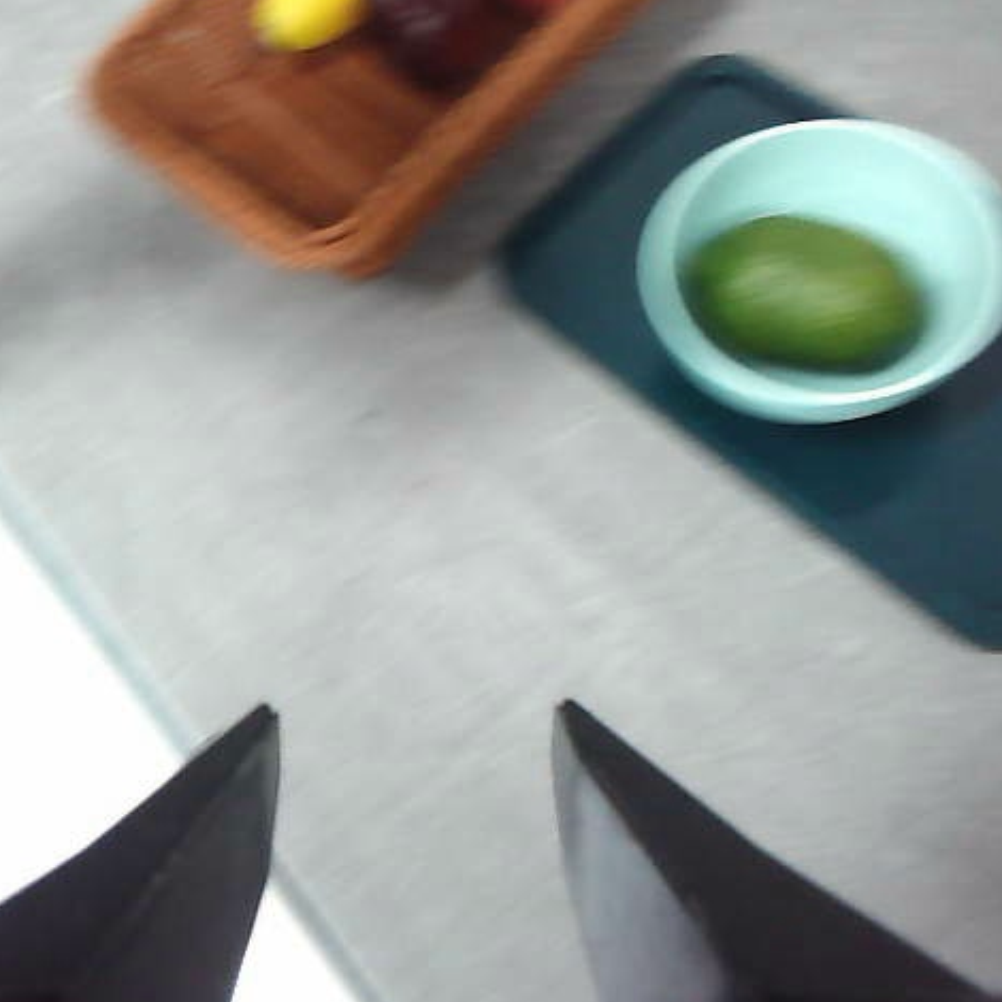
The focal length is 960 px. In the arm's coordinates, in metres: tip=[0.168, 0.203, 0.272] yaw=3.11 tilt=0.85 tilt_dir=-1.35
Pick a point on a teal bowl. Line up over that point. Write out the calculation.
Teal bowl: at (885, 182)
Where the gripper would land: (602, 885)
Error right in the image ~ 0.131 m
Error up in the image ~ 0.248 m
Image right, in the arm's axes = (cos(yaw), sin(yaw)) = (cos(3.11), sin(3.11)) = (-1.000, 0.032)
Image up, in the arm's axes = (-sin(yaw), cos(yaw)) = (-0.032, -1.000)
Move = error right * image right + error up * image up = 0.131 * (-1.000, 0.032) + 0.248 * (-0.032, -1.000) = (-0.139, -0.244) m
Target = tip + move = (0.168, 0.203) + (-0.139, -0.244) = (0.029, -0.041) m
Length of the move = sqrt((-0.139)**2 + (-0.244)**2) = 0.281 m
Already lined up (within 0.02 m)? 0.281 >= 0.02, so no
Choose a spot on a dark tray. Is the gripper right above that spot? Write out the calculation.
Dark tray: at (951, 487)
Where the gripper would land: (602, 885)
Error right in the image ~ 0.140 m
Error up in the image ~ 0.138 m
Image right, in the arm's axes = (cos(yaw), sin(yaw)) = (cos(3.11), sin(3.11)) = (-1.000, 0.032)
Image up, in the arm's axes = (-sin(yaw), cos(yaw)) = (-0.032, -1.000)
Move = error right * image right + error up * image up = 0.140 * (-1.000, 0.032) + 0.138 * (-0.032, -1.000) = (-0.144, -0.134) m
Target = tip + move = (0.168, 0.203) + (-0.144, -0.134) = (0.024, 0.069) m
Length of the move = sqrt((-0.144)**2 + (-0.134)**2) = 0.197 m
Lined up (within 0.02 m)? 0.197 >= 0.02, so no
